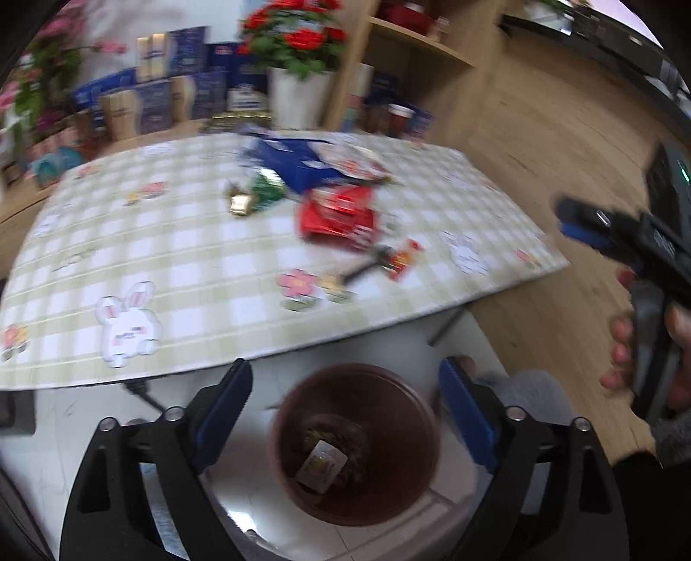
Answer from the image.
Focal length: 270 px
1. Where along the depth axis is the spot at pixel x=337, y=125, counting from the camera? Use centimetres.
65.3 centimetres
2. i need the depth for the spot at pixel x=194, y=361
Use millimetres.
208 millimetres
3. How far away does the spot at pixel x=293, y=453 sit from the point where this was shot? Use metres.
0.444 metres
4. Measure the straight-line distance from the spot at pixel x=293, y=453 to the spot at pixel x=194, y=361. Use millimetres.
353 millimetres
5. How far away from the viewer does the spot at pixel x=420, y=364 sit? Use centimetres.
81.0 centimetres
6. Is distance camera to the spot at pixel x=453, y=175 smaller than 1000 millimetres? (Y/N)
Y
